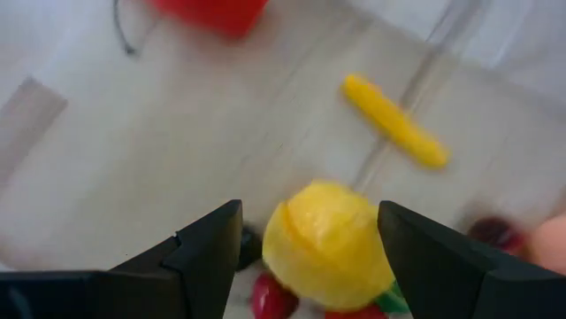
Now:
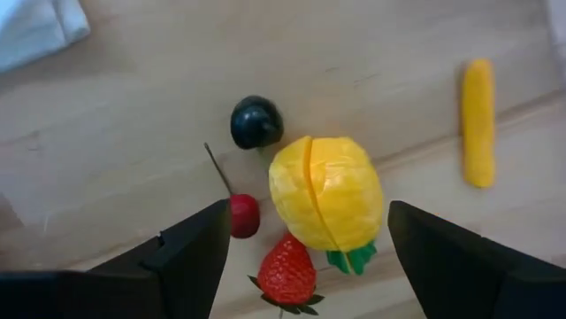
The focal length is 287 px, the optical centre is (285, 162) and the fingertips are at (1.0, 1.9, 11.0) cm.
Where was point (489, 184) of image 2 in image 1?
[447, 159]
